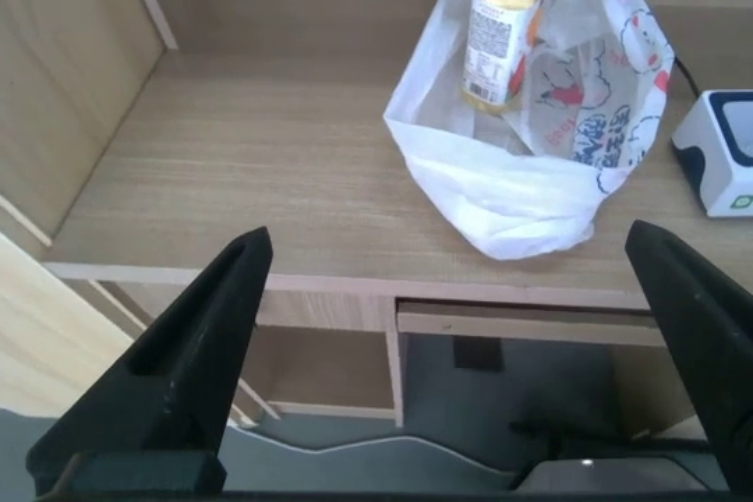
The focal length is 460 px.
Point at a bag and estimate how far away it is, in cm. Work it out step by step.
Location: (518, 173)
Endpoints: (389, 129), (656, 129)
Size in pixels = 656 - 389 = 267 px
Real size ~ 22.9 cm
Depth = focal length * real size / size in pixels = 460 * 22.9 / 267 = 39.5 cm
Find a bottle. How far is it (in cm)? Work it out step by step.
Location: (485, 77)
Endpoints: (466, 51), (526, 58)
Size in pixels = sqrt((526 - 466)**2 + (58 - 51)**2) = 60 px
Real size ~ 6.3 cm
Depth = focal length * real size / size in pixels = 460 * 6.3 / 60 = 48.3 cm
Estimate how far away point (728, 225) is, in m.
0.441
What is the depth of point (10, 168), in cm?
37.7
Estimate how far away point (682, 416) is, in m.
0.797
